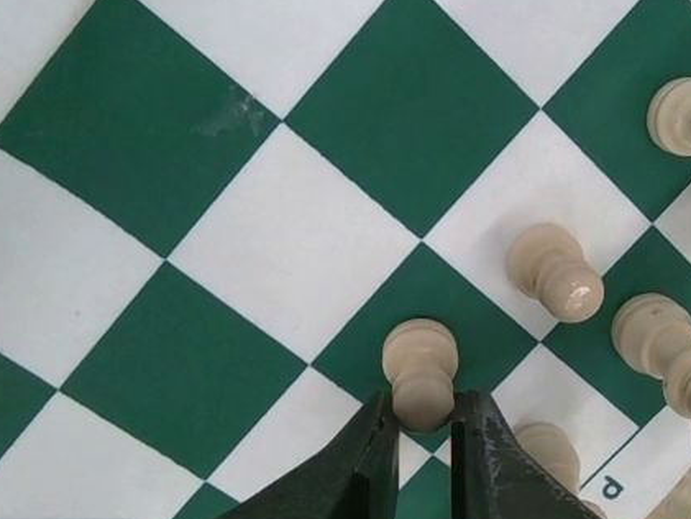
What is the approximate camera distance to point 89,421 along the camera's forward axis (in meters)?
0.16

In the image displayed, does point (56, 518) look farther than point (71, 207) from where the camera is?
Yes

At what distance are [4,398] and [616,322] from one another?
132mm

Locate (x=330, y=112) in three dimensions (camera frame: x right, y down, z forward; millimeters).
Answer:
(-2, -29, 142)

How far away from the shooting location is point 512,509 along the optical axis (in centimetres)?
8.3

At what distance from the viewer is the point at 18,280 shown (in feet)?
0.50

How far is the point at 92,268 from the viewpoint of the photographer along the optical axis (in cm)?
15.1

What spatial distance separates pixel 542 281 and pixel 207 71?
7.5 centimetres

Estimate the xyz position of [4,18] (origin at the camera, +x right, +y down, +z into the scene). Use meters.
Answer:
(-0.059, -0.042, 0.137)

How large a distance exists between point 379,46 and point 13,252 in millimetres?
81

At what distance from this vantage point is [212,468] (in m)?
0.17

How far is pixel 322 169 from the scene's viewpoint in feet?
0.48

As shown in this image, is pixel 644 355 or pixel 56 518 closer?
pixel 644 355

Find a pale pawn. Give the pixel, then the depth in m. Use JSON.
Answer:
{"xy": [422, 355], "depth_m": 0.147}

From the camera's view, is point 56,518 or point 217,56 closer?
point 217,56

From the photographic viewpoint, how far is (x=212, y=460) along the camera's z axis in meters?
0.16

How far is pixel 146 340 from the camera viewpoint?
0.510 ft

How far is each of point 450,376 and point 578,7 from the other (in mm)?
80
